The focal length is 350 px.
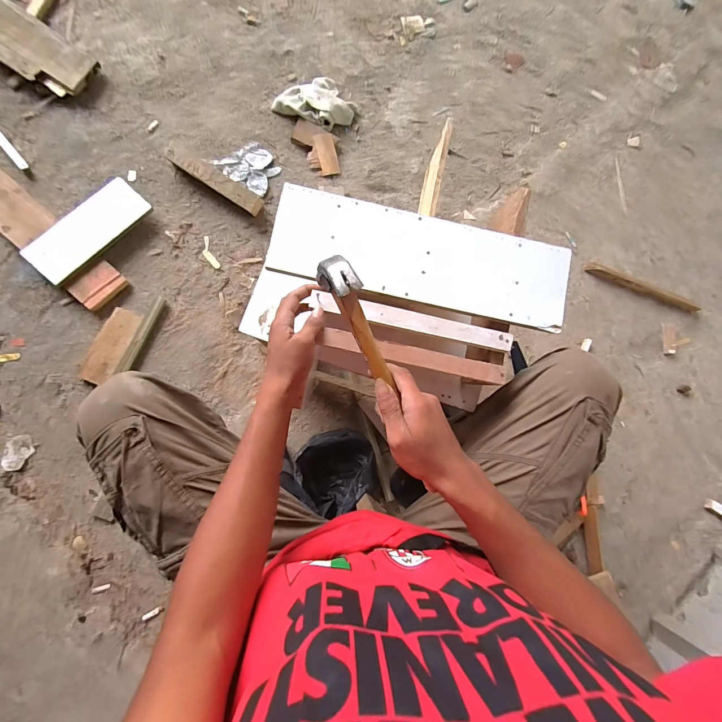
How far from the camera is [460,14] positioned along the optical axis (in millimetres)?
1017

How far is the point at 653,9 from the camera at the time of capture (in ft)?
3.65

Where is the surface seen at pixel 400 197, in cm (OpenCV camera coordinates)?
(10.6, -43.7, 94.8)

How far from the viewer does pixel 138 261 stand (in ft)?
2.69

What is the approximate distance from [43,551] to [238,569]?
659 mm

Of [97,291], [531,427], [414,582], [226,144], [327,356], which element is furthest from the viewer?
[226,144]

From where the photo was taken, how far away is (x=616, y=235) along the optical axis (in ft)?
3.27

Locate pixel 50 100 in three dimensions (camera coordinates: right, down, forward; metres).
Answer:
(-0.729, -0.612, 0.834)

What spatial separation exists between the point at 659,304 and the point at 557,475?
0.83m

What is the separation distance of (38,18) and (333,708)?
1395 millimetres

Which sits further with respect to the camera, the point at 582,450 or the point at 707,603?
the point at 707,603

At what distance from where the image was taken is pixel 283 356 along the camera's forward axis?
0.42 m

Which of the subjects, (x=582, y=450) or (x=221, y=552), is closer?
(x=221, y=552)

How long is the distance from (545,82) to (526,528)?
1248mm

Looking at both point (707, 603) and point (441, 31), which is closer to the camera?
point (707, 603)

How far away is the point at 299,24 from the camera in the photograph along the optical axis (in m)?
0.95

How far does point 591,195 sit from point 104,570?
58.83 inches

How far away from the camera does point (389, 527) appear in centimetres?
44.2

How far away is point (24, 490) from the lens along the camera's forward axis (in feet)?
2.35

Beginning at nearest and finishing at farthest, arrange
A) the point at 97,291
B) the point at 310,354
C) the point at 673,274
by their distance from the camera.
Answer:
the point at 310,354 < the point at 97,291 < the point at 673,274

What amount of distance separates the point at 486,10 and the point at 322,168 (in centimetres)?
70.5

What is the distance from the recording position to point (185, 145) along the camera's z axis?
86.4 cm

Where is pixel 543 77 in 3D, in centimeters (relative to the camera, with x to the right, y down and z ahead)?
(53.0, -82.4, 103.2)
